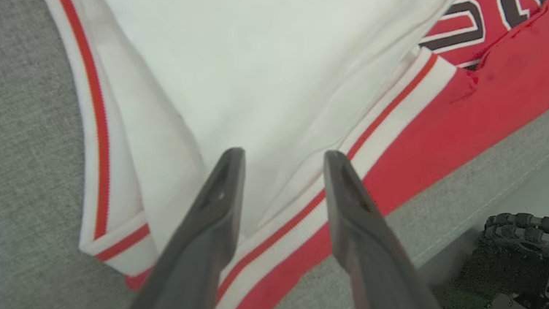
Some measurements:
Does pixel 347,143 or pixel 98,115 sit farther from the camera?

pixel 347,143

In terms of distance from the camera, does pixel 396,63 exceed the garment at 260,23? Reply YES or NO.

YES

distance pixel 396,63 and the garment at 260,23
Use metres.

0.063

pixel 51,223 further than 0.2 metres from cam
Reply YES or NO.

NO

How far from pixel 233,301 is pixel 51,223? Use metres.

0.070

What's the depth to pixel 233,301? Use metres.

0.133

